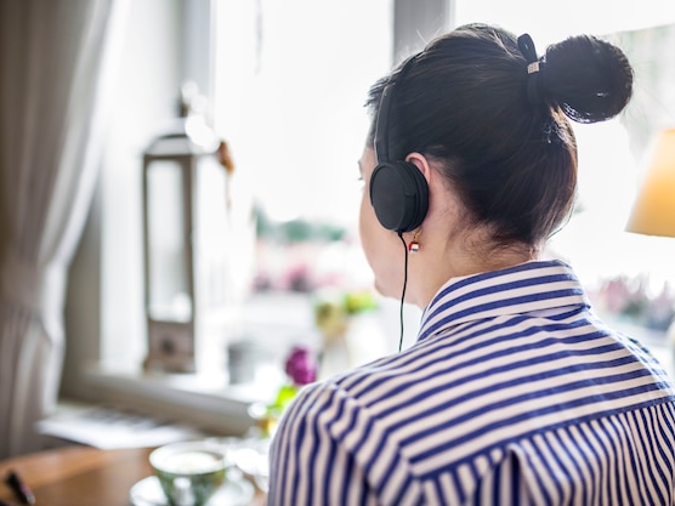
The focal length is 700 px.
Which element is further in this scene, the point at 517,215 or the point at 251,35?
the point at 251,35

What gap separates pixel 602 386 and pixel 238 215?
131 centimetres

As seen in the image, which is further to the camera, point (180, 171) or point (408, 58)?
point (180, 171)

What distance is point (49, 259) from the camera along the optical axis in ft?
6.38

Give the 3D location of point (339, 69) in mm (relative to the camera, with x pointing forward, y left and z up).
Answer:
(1799, -5, 470)

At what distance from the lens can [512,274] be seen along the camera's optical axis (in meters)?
0.70

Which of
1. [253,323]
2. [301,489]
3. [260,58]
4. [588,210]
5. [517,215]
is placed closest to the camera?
[301,489]

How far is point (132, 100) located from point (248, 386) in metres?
0.89

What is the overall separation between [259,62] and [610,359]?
1351 millimetres

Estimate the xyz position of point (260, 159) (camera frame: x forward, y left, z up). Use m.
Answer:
(1.90, 0.21, 0.25)

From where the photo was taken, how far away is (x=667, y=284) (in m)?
1.53

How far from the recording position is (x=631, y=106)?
1.04 m

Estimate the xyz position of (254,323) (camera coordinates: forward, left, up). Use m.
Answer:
(2.14, 0.25, -0.21)

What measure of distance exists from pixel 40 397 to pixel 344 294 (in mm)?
952

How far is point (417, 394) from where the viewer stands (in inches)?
23.2

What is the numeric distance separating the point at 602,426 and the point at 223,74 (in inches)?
63.0

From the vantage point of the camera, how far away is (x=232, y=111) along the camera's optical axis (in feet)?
6.45

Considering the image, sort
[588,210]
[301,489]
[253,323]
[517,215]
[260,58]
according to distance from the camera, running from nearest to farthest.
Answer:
[301,489] < [517,215] < [588,210] < [260,58] < [253,323]

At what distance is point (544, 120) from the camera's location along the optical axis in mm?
714

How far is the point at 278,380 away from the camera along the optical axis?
6.25 feet

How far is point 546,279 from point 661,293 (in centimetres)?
101

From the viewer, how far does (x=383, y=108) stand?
773 mm

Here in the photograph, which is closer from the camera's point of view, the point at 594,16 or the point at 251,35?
the point at 594,16
